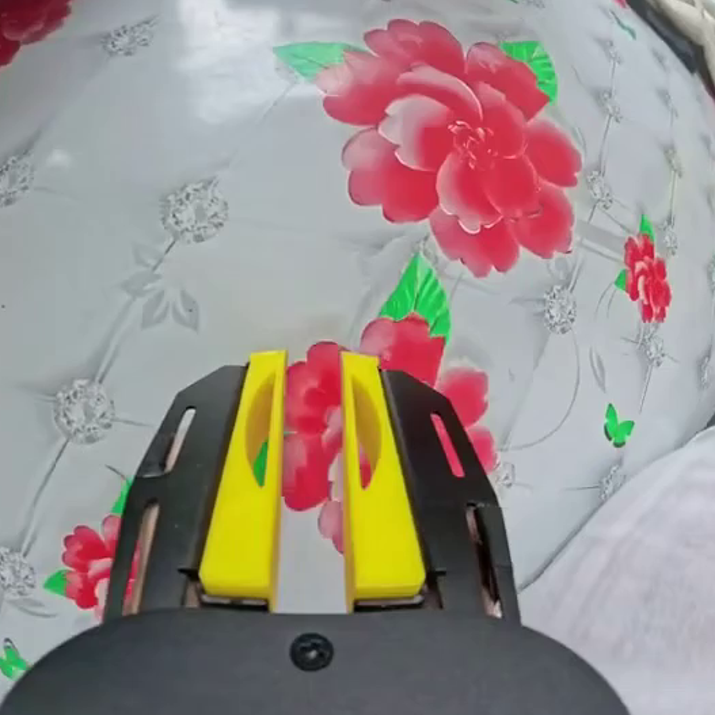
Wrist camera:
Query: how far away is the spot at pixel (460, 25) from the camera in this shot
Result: 24.5 cm
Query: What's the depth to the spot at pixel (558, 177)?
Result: 25.8 cm
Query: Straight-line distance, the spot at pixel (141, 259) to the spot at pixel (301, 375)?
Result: 10.8 cm
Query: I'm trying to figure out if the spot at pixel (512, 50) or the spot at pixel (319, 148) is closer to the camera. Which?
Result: the spot at pixel (319, 148)
